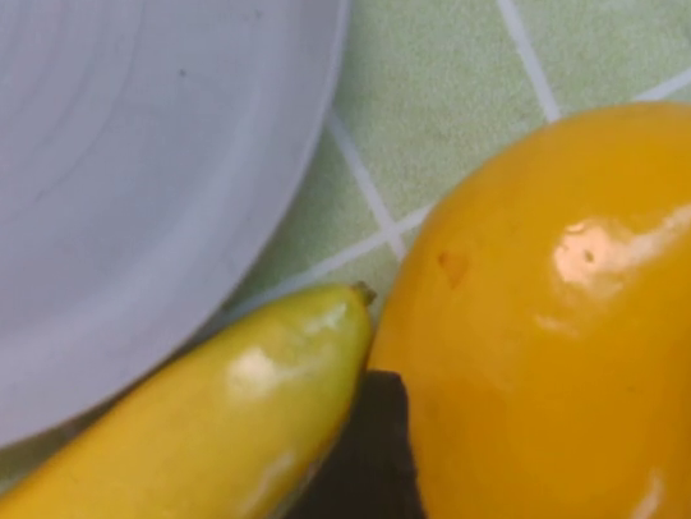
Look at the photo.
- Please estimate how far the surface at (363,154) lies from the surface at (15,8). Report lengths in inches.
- approx. 2.7 inches
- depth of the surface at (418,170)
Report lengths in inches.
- approx. 6.0 inches
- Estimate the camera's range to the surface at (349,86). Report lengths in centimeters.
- approx. 14.8 centimeters
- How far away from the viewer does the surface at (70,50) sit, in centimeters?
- approx. 14.0 centimeters
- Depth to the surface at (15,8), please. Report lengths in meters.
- approx. 0.138 meters
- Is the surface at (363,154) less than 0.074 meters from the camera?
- no
